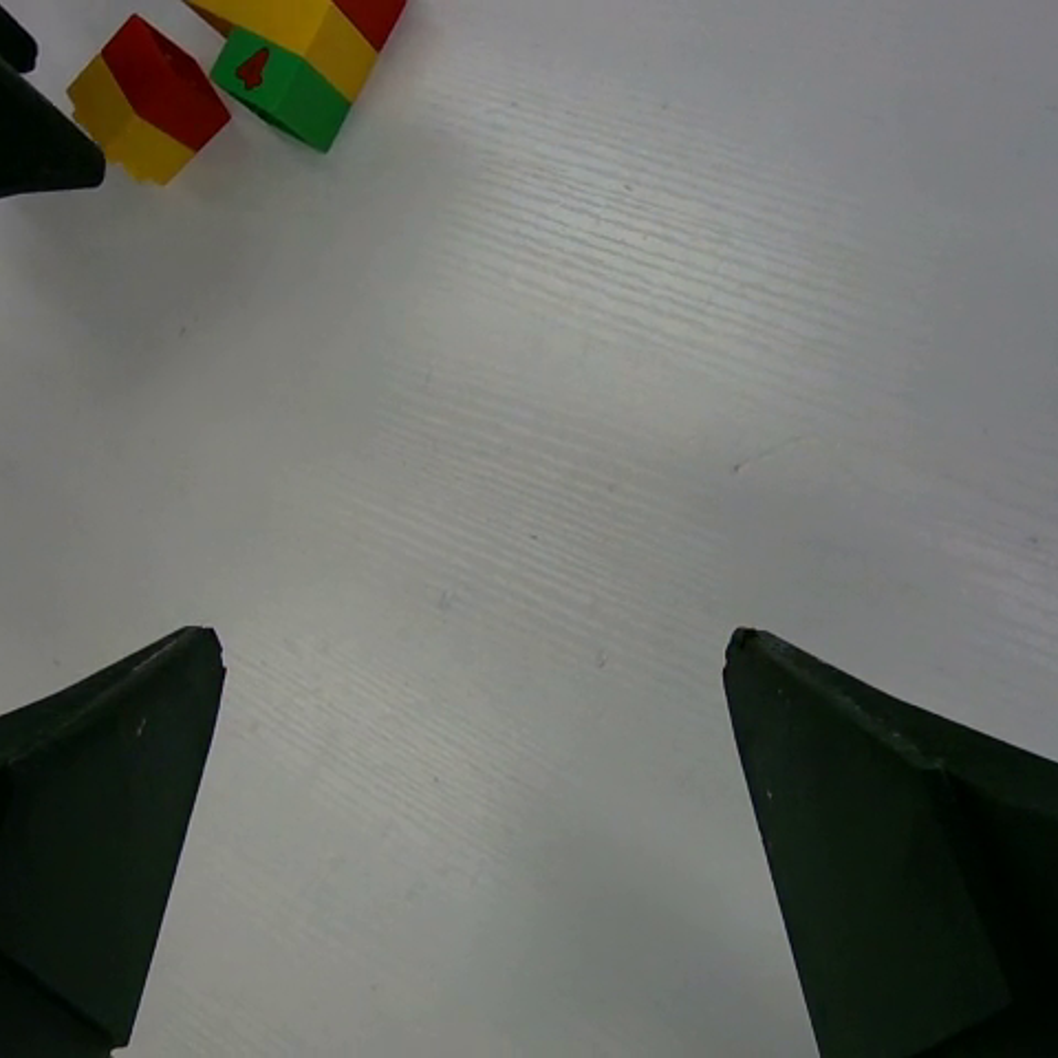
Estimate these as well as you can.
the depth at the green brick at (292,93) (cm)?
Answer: 27.3 cm
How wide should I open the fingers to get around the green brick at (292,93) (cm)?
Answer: 2.1 cm
